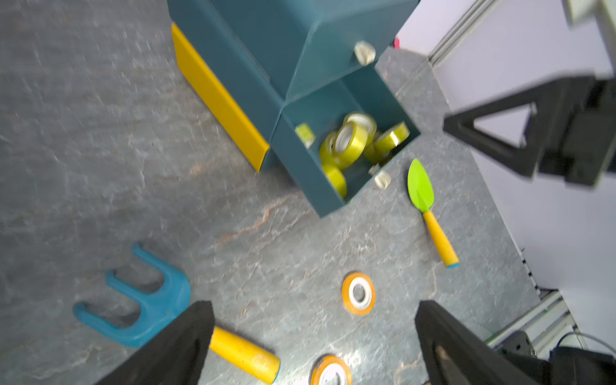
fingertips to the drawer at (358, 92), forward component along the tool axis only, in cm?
30.4 centimetres.
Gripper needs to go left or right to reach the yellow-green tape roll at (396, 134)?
Right.
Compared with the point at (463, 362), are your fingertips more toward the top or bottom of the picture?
Top.
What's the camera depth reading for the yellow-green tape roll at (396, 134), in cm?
28.6 centimetres.
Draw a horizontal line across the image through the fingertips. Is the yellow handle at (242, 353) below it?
Yes.
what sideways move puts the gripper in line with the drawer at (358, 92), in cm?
Right: 7.5 centimetres.
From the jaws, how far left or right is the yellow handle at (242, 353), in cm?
Left: 7.4 centimetres.
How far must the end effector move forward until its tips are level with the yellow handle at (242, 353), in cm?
7.2 centimetres.
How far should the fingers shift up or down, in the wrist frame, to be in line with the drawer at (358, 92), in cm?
Up: 6.1 centimetres.
